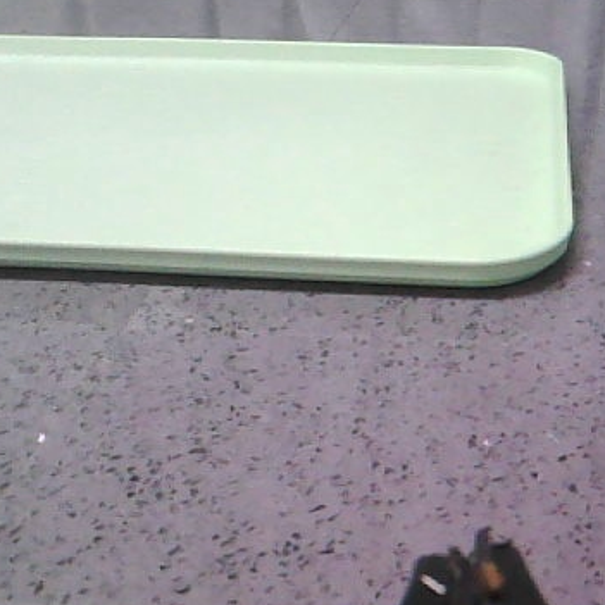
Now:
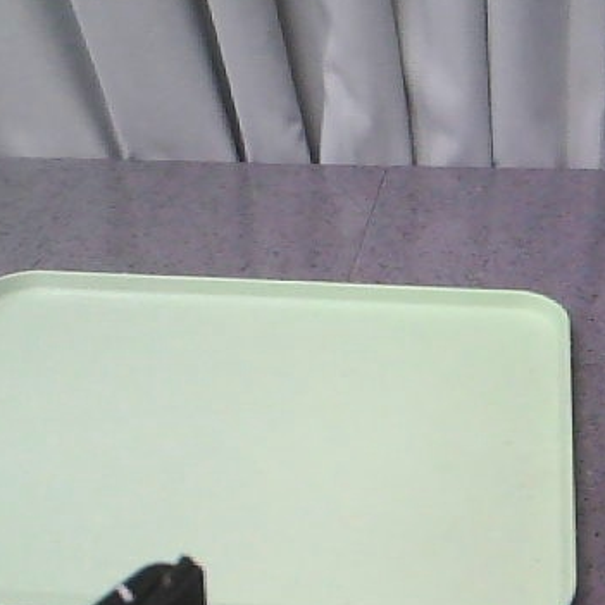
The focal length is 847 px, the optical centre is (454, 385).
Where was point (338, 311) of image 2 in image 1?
[306, 68]
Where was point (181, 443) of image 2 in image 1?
[119, 145]
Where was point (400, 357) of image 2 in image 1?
[374, 96]
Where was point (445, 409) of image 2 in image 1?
[423, 130]
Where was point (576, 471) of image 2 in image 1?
[572, 174]
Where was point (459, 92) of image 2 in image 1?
out of view
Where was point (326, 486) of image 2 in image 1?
[284, 178]
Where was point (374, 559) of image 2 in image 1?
[337, 227]
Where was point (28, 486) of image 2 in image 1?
out of view
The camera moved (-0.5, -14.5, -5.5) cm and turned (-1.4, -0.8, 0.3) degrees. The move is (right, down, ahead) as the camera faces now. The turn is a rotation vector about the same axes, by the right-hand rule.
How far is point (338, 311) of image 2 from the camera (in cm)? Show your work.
In image 1: (306, 68)
Lens distortion: small
Without the rotation = (306, 68) rotated by (1.4, 0.8, -0.3) degrees = (315, 46)
Parallax in y = 46 − 311 = -265 px
Pixels from centre = 46 − 385 = -339 px
Depth = (focal length × move down − pixels from centre × move ahead) / parallax = (847 × (-14.5) − (-339) × (-5.5)) / (-265) = (-12281.5 − 1864.5) / (-265) = -14146 / (-265) = 53.4 cm
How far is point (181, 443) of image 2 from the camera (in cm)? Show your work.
In image 1: (119, 145)
Lens distortion: small
Without the rotation = (119, 145) rotated by (1.4, 0.8, -0.3) degrees = (129, 126)
Parallax in y = 126 − 443 = -317 px
Pixels from centre = 126 − 385 = -259 px
Depth = (focal length × move down − pixels from centre × move ahead) / parallax = (847 × (-14.5) − (-259) × (-5.5)) / (-317) = (-12281.5 − 1424.5) / (-317) = -13706 / (-317) = 43.2 cm
